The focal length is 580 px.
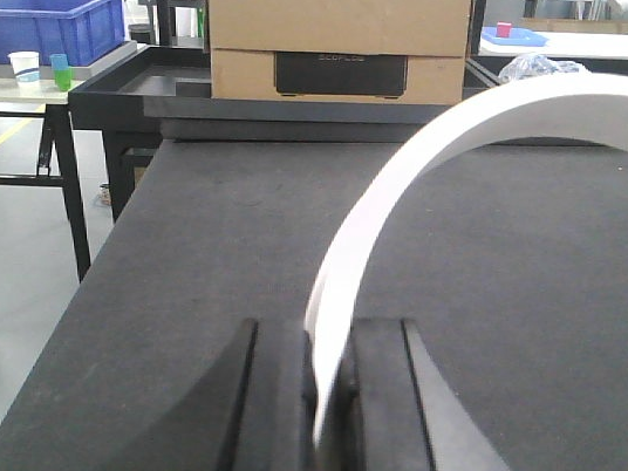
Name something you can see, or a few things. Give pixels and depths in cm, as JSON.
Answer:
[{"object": "blue bin", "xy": [39, 19], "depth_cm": 146.0}, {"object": "cardboard box", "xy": [338, 35], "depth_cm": 98.9}, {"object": "dark mat", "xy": [192, 289], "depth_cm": 64.0}, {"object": "white curved PVC pipe", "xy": [543, 95], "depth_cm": 14.1}]

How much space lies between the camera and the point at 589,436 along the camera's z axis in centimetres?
47.3

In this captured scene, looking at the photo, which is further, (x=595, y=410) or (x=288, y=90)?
(x=288, y=90)

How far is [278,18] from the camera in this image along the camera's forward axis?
97.3 centimetres

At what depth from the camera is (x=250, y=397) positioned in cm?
8.5

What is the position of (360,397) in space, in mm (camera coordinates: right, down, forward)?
(7, 23, 84)

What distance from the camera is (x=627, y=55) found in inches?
81.29

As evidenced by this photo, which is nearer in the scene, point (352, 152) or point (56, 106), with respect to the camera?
point (352, 152)

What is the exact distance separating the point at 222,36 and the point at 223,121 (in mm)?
145

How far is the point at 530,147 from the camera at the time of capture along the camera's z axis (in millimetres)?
1065

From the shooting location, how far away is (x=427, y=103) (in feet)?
3.443

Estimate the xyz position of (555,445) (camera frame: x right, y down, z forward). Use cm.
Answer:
(18.7, 16.2, 46.4)

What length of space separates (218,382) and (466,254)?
65.9 cm

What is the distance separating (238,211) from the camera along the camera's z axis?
809 mm

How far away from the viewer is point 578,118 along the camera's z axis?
15.6cm

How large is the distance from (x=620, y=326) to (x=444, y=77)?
578 mm

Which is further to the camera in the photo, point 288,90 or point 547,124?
point 288,90

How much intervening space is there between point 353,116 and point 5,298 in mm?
1438
